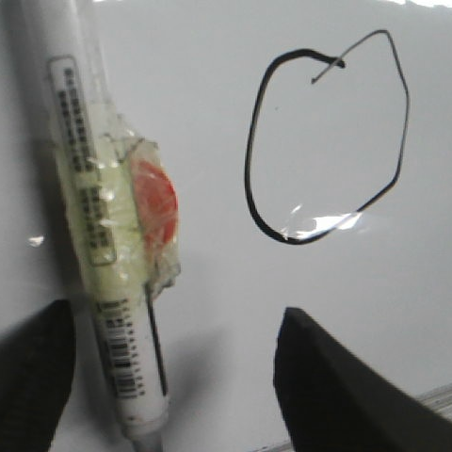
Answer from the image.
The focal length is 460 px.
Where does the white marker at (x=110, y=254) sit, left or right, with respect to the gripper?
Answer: left
